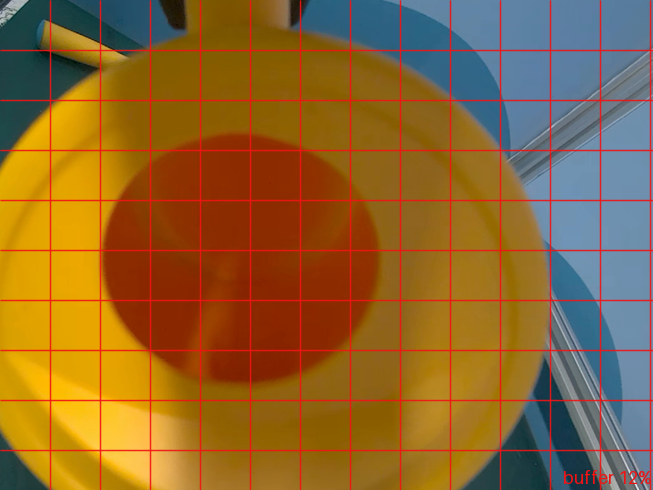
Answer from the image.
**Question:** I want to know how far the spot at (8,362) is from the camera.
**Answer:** 0.055 metres.

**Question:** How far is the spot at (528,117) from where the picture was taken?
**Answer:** 0.693 metres.

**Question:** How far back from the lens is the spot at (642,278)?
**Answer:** 0.588 metres.

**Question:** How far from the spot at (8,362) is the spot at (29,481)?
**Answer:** 0.214 metres.

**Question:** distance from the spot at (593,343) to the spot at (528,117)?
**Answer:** 0.298 metres.

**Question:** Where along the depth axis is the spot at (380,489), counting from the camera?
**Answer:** 0.070 metres.

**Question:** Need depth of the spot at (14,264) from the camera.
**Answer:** 0.053 metres.

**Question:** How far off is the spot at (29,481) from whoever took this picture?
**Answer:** 0.201 metres.

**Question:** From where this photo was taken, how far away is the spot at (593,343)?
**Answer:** 0.589 metres.

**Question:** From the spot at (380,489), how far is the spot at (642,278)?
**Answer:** 0.621 metres.

